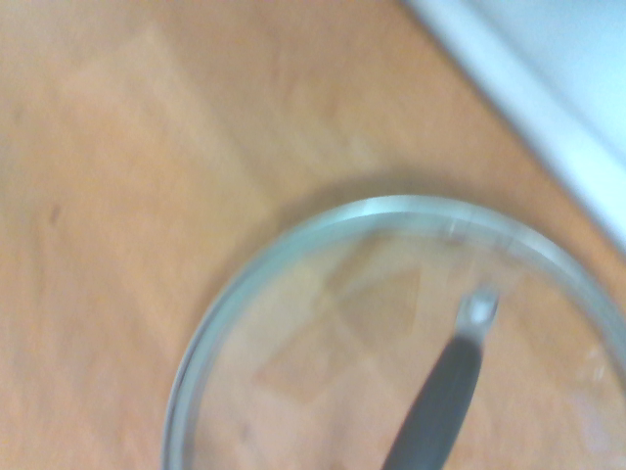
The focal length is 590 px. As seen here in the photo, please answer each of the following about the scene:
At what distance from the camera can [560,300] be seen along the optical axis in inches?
9.19

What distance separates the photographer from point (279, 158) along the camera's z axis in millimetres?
262

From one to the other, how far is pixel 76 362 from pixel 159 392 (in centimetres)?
3.7

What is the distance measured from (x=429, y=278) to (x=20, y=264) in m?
0.174

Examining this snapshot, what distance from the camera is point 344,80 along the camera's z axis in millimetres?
272

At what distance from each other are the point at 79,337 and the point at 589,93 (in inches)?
9.57

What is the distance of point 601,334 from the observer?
0.749 feet

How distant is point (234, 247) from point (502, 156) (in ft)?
0.396

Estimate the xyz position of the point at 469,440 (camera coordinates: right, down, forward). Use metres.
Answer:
(0.058, 0.078, 0.221)

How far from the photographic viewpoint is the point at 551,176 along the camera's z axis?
25.1cm

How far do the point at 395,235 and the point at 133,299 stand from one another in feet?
0.368

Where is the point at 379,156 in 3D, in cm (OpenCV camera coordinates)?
(2.8, -3.2, 25.8)

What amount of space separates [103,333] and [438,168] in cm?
15.5

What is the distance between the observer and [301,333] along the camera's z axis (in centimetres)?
24.0

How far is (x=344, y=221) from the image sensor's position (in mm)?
250

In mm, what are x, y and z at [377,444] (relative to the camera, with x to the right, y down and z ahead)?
(24, 81, 225)

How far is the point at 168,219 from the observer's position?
257 millimetres

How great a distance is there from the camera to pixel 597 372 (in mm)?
224
